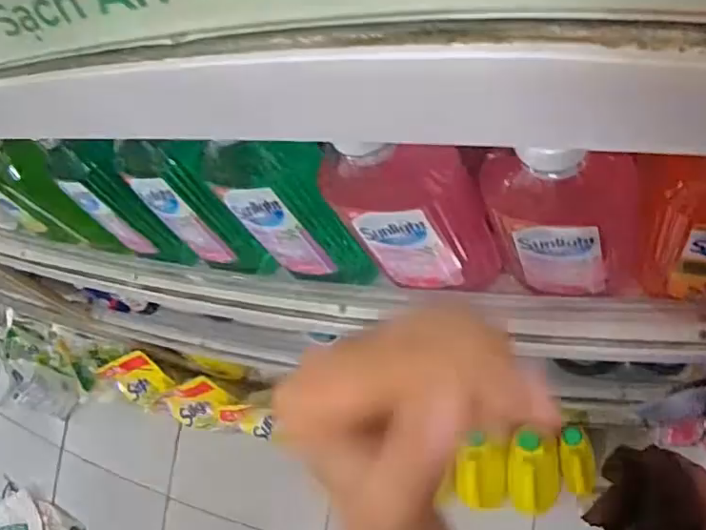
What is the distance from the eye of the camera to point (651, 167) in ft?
1.048

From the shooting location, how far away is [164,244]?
607 millimetres

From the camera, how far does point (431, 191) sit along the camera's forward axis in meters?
0.358

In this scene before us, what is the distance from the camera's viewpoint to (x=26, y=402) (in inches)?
63.22

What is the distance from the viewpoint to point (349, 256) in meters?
0.526

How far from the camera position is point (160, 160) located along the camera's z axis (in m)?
0.452

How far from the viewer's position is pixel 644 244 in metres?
0.374

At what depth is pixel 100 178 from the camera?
0.504 metres
